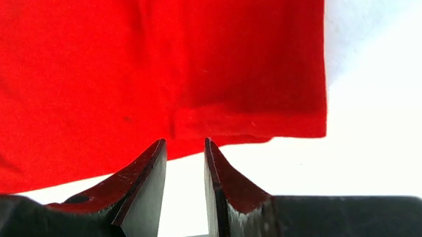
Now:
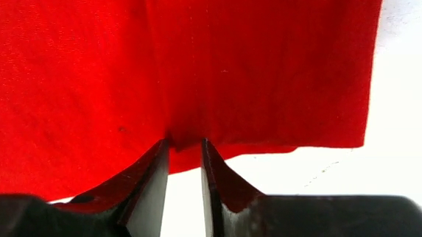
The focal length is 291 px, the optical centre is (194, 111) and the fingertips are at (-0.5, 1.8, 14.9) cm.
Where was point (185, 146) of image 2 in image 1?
[178, 136]
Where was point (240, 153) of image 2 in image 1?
[224, 143]
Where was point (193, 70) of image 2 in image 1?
[180, 71]
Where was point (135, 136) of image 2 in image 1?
[138, 125]
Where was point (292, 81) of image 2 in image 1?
[260, 80]
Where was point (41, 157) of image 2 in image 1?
[63, 142]
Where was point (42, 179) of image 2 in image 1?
[64, 162]
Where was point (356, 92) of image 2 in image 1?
[313, 89]
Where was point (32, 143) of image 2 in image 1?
[57, 129]
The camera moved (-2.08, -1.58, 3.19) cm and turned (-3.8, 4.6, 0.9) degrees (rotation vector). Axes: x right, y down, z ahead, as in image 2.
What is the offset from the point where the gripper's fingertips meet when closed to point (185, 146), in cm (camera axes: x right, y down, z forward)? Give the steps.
Same point in image 1: (178, 136)
Lens distortion: small
Without the rotation = (178, 136) rotated by (3.8, -4.6, -0.9) degrees = (155, 117)
Parallax in x = 155 - 185 = -30 px
Pixels from centre = 155 - 194 = -39 px
Depth = (focal length * move right - pixels from centre * move ahead) / parallax = (291 * (-2.08) - (-39) * 3.19) / (-30) = (-605.28 - (-124.41)) / (-30) = -480.87 / (-30) = 16.0 cm
Right of the camera = (x - centre x) * depth / focal length = (185 - 194) * 16.0 / 291 = -0.5 cm
Down from the camera = (y - centre y) * depth / focal length = (146 - 111) * 16.0 / 291 = 1.9 cm
Offset = (right, down, depth) - fingertips = (-0.5, 1.9, 16.0) - (-0.5, 1.8, 14.9) = (0.0, 0.1, 1.1) cm
Between the fingers? maybe
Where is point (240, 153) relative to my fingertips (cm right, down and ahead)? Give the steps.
Same point in image 1: (224, 143)
Lens distortion: small
Without the rotation = (224, 143) rotated by (3.8, -4.6, -0.9) degrees = (201, 123)
Parallax in x = 201 - 240 = -39 px
Pixels from centre = 201 - 194 = 7 px
Depth = (focal length * move right - pixels from centre * move ahead) / parallax = (291 * (-2.08) - 7 * 3.19) / (-39) = (-605.28 - 22.33) / (-39) = -627.61 / (-39) = 16.1 cm
Right of the camera = (x - centre x) * depth / focal length = (240 - 194) * 16.1 / 291 = 2.5 cm
Down from the camera = (y - centre y) * depth / focal length = (153 - 111) * 16.1 / 291 = 2.3 cm
Offset = (right, down, depth) - fingertips = (2.5, 2.3, 16.1) - (-0.5, 1.8, 14.9) = (3.0, 0.5, 1.2) cm
Between the fingers? maybe
